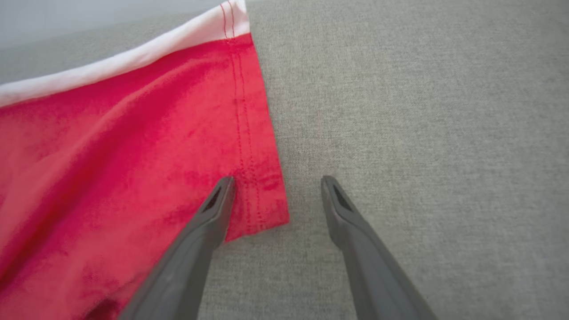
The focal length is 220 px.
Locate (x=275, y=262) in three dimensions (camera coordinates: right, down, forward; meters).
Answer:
(-0.004, 0.044, 0.093)

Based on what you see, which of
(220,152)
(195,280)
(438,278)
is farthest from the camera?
(220,152)

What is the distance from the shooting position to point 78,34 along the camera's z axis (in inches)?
7.42

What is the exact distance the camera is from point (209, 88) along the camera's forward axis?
13.1 cm

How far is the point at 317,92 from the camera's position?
0.408 feet

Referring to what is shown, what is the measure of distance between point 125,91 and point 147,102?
22 millimetres

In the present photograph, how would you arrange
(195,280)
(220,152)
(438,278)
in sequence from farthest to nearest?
(220,152) > (438,278) > (195,280)

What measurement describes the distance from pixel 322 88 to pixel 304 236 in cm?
8.1

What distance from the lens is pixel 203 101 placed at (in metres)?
0.128

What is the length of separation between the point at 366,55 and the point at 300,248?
11.7cm

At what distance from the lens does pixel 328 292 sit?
0.286 feet

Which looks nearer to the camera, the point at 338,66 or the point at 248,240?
the point at 248,240

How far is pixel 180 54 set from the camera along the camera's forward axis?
134mm

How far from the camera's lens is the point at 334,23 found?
0.149 meters

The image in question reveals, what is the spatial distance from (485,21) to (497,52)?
31 mm

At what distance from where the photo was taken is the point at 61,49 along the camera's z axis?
17.8cm

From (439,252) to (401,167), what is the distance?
0.125 feet

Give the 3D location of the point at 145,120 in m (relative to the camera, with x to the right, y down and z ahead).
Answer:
(-0.080, -0.022, 0.124)

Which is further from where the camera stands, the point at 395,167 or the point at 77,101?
the point at 77,101

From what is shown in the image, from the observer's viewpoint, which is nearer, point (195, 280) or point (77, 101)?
point (195, 280)

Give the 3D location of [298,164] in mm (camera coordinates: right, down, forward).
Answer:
(7, 3, 108)

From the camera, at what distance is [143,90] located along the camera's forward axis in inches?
4.87

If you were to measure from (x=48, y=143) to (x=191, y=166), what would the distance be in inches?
3.84
